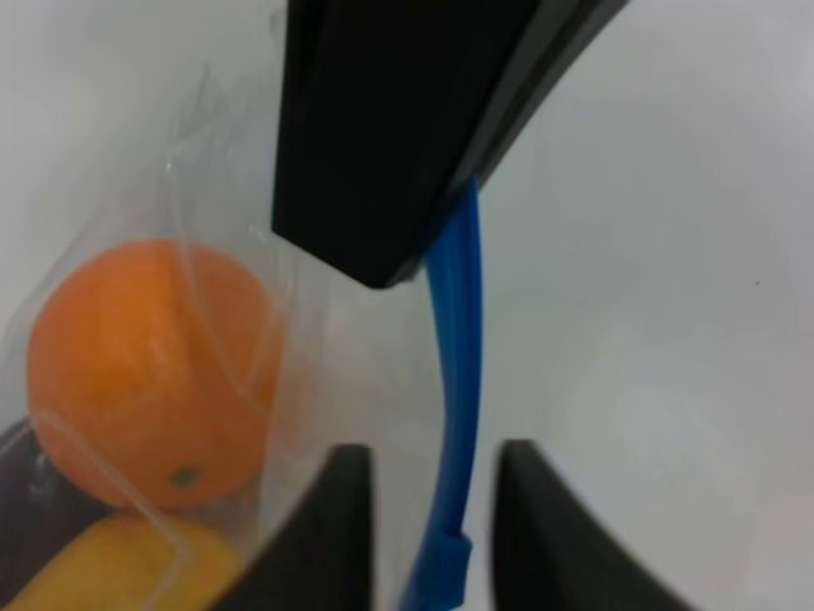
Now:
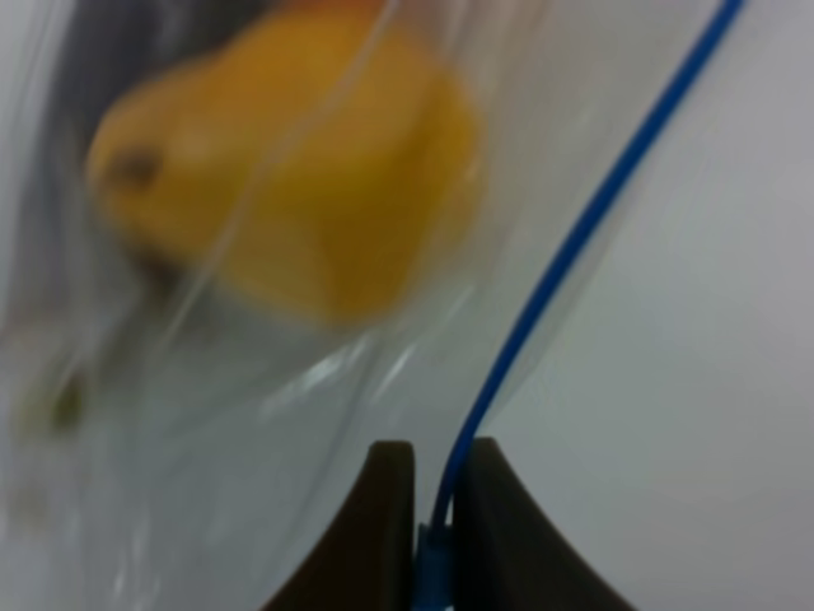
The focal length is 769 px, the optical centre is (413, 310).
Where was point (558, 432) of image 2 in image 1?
out of view
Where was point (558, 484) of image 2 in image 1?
out of view
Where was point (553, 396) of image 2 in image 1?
out of view
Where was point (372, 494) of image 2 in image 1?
on the gripper
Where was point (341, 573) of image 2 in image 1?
on the gripper
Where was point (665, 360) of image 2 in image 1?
out of view
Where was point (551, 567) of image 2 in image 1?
on the gripper
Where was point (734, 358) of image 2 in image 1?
out of view
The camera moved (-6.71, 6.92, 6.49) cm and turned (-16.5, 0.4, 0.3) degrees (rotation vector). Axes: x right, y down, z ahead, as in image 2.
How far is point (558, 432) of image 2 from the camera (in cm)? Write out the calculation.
In image 1: out of view, so can't triangulate
Estimated depth ≈ 18.1 cm
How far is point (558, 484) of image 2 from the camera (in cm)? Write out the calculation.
In image 1: out of view, so can't triangulate
Estimated depth ≈ 18.2 cm
